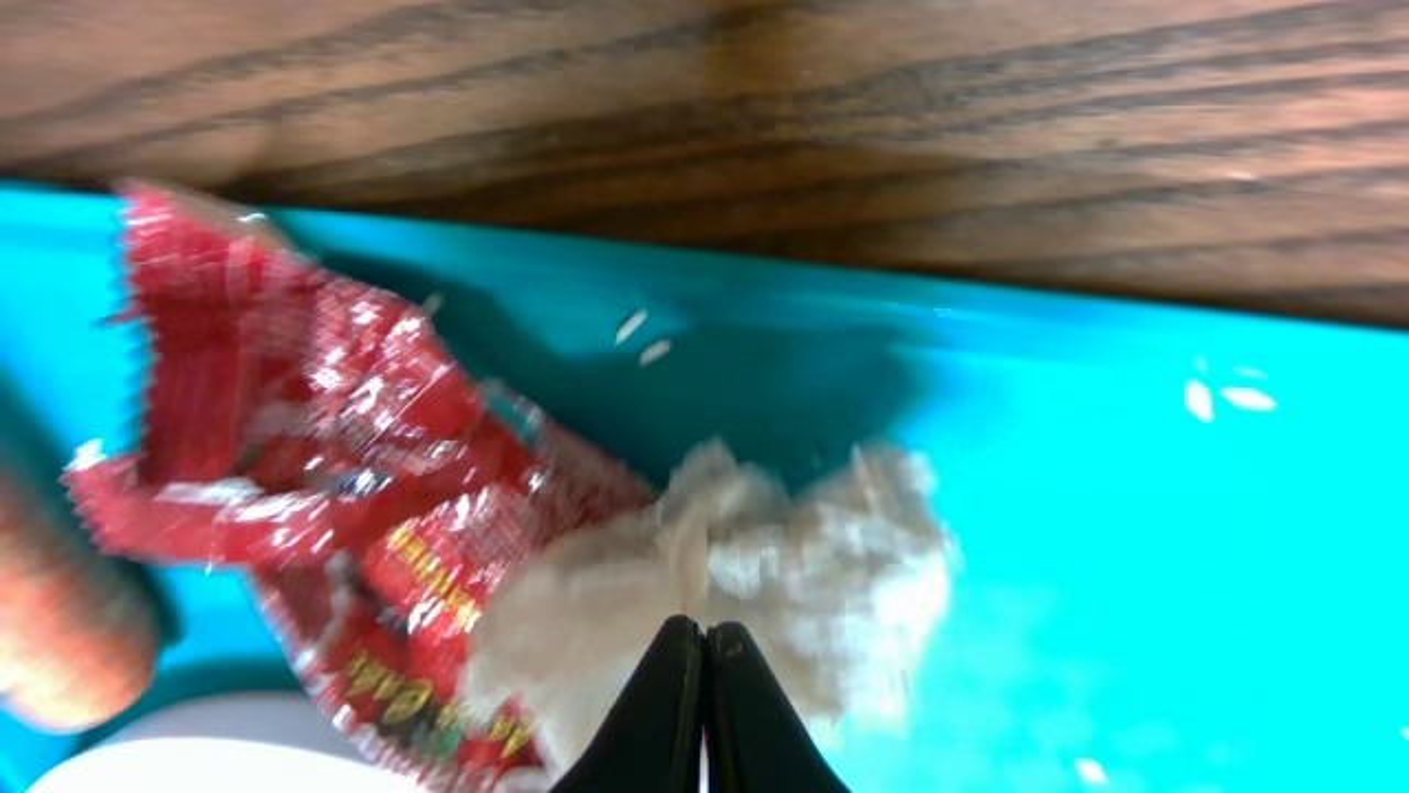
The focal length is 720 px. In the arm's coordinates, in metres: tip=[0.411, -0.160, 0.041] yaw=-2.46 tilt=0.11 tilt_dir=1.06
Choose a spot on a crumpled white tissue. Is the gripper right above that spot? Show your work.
Crumpled white tissue: pixel (771, 576)
Going straight down, the gripper lands at: (711, 574)
Gap right in the image ≈ 0.009 m
Gap up in the image ≈ 0.000 m
Image right, in the arm's axes = (cos(yaw), sin(yaw)) = (cos(-2.46), sin(-2.46)) = (-0.777, -0.630)
Image up, in the arm's axes = (-sin(yaw), cos(yaw)) = (0.630, -0.777)
Move = gap right × image right + gap up × image up = 0.009 × (-0.777, -0.630) + 0.000 × (0.630, -0.777) = (-0.007, -0.006) m
Target = tip + move = (0.411, -0.160) + (-0.007, -0.006) = (0.404, -0.166) m
Length of the move = √((-0.007)² + (-0.006)²) = 0.009 m
Lined up (within 0.02 m)? 0.009 < 0.02, so yes
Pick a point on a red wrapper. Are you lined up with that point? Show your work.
Red wrapper: pixel (333, 485)
Going straight down, the gripper lands at: (711, 574)
Gap right in the image ≈ -0.064 m
Gap up in the image ≈ 0.005 m
Image right, in the arm's axes = (cos(yaw), sin(yaw)) = (cos(-2.46), sin(-2.46)) = (-0.777, -0.630)
Image up, in the arm's axes = (-sin(yaw), cos(yaw)) = (0.630, -0.777)
Move = gap right × image right + gap up × image up = -0.064 × (-0.777, -0.630) + 0.005 × (0.630, -0.777) = (0.053, 0.036) m
Target = tip + move = (0.411, -0.160) + (0.053, 0.036) = (0.464, -0.124) m
Length of the move = √(0.053² + 0.036²) = 0.064 m
Lined up (within 0.02 m)? 0.064 ≥ 0.02, so no
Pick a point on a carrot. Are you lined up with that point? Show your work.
Carrot: pixel (67, 617)
Going straight down, the gripper lands at: (711, 574)
Gap right in the image ≈ -0.133 m
Gap up in the image ≈ -0.036 m
Image right, in the arm's axes = (cos(yaw), sin(yaw)) = (cos(-2.46), sin(-2.46)) = (-0.777, -0.630)
Image up, in the arm's axes = (-sin(yaw), cos(yaw)) = (0.630, -0.777)
Move = gap right × image right + gap up × image up = -0.133 × (-0.777, -0.630) + (-0.036) × (0.630, -0.777) = (0.081, 0.112) m
Target = tip + move = (0.411, -0.160) + (0.081, 0.112) = (0.492, -0.048) m
Length of the move = √(0.081² + 0.112²) = 0.138 m
Lined up (within 0.02 m)? 0.138 ≥ 0.02, so no
